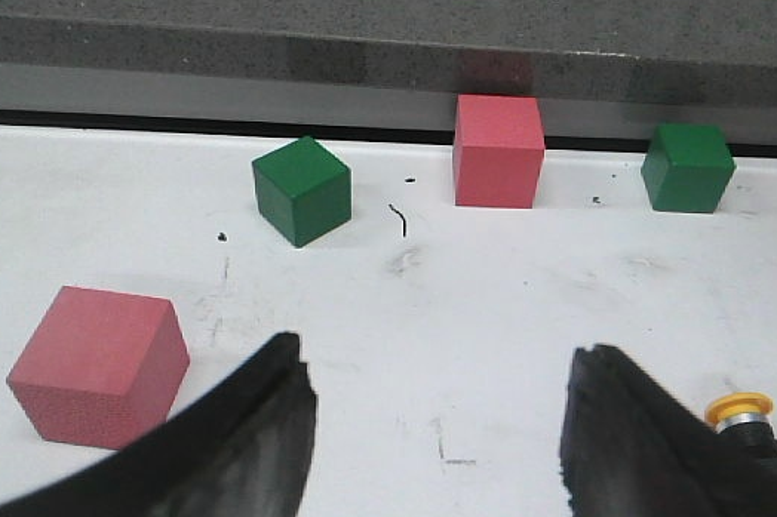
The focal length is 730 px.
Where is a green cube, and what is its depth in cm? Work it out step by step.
Location: (301, 182)
Edges: (283, 147), (325, 232)
Size in pixels = √((325 - 283)² + (232 - 147)²) = 95 px
Real size ≈ 6.5 cm
Distance = focal length · real size / size in pixels = 730 · 6.5 / 95 = 49.9 cm
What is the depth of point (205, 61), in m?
0.536
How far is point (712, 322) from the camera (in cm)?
48.9
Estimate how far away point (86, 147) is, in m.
0.555
